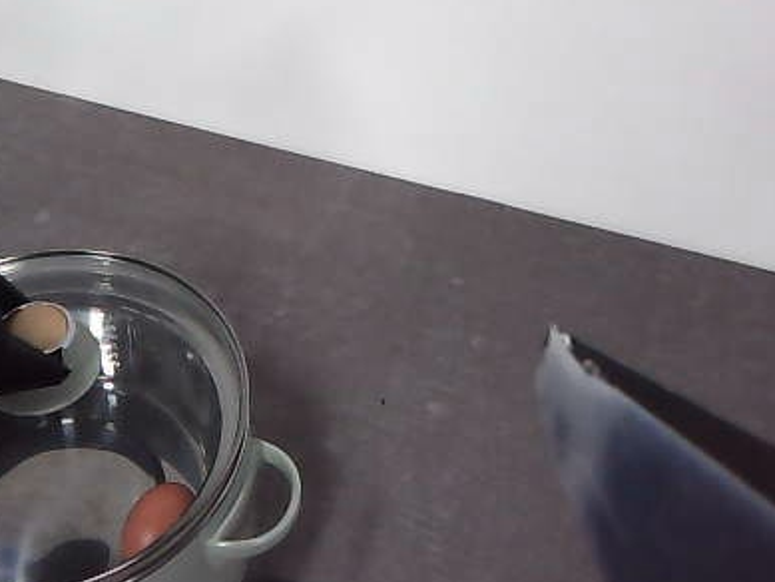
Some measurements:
- from the fingertips, is the brown egg at (164, 505) under 20 centimetres away
Options: No | Yes
- No
